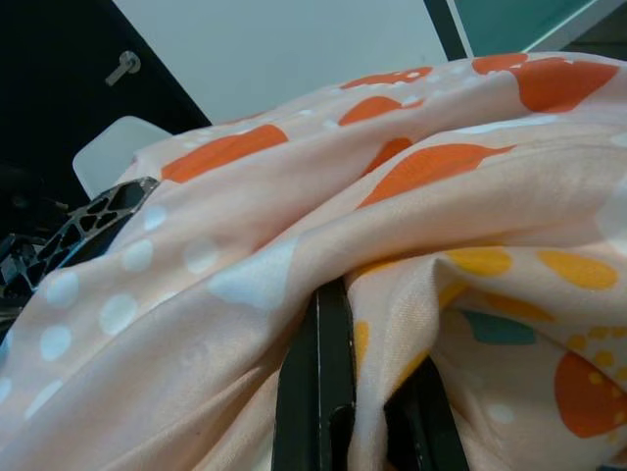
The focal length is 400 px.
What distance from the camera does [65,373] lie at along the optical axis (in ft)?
0.372

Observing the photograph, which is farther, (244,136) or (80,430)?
(244,136)

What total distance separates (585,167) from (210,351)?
0.092 meters

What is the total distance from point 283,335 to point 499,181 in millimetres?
57

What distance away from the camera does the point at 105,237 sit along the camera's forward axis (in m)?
0.150

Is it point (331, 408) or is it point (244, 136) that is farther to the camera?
point (244, 136)

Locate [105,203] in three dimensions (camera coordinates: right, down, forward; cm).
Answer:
(-8.4, -1.1, 15.8)

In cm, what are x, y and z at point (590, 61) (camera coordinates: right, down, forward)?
(9.6, -5.9, 13.9)

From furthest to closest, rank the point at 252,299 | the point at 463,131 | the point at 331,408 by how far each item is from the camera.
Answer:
the point at 463,131, the point at 252,299, the point at 331,408

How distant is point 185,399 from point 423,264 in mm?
61

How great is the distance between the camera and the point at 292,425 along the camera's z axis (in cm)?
6.5

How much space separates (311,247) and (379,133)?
0.067 meters

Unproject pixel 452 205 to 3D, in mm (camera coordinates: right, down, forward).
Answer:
(28, -5, 80)

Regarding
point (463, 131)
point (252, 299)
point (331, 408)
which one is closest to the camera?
point (331, 408)

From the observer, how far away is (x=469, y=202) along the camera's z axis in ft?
0.264

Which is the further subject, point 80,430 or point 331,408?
point 80,430

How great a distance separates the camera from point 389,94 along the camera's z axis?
16.0 centimetres

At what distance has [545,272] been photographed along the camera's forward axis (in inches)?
2.88

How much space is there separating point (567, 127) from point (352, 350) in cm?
9.5

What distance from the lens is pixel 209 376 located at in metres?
0.090

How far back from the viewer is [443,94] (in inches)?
5.64

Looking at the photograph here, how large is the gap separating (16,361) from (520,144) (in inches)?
6.17

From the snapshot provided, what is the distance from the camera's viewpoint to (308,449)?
0.061m
